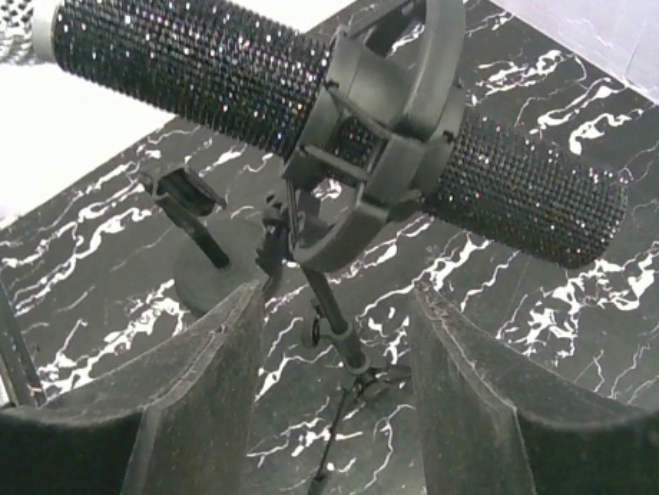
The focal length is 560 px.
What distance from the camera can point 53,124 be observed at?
70.5 cm

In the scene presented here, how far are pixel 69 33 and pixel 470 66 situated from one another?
1.984 ft

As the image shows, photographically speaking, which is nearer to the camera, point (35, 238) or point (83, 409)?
point (83, 409)

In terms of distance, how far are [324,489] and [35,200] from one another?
512mm

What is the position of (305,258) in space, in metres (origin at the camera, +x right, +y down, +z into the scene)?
(-0.007, 0.003, 0.177)

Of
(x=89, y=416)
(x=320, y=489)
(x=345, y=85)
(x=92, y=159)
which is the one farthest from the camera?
(x=92, y=159)

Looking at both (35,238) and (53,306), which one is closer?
(53,306)

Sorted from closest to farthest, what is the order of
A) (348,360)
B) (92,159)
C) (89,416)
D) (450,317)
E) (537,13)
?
(89,416)
(450,317)
(348,360)
(537,13)
(92,159)

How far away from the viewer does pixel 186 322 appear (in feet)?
1.934

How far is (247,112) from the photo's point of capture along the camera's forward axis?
16.5 centimetres

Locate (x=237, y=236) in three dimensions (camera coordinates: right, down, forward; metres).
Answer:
(-0.102, -0.013, 0.628)

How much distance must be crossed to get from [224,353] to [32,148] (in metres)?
0.722

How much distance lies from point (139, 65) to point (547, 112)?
56.6 centimetres

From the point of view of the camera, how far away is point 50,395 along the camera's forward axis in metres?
0.581

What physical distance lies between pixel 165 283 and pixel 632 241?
481mm

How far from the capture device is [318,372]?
53.6 centimetres

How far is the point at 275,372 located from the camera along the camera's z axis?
1.786ft

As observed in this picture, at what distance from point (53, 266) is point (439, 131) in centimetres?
61.9

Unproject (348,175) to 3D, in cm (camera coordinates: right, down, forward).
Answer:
(0.6, -2.1, 16.0)

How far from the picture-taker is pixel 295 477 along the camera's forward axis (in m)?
0.496

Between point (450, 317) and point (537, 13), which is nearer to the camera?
point (450, 317)

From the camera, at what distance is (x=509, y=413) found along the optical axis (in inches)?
2.62

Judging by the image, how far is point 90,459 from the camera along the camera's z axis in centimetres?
5.0
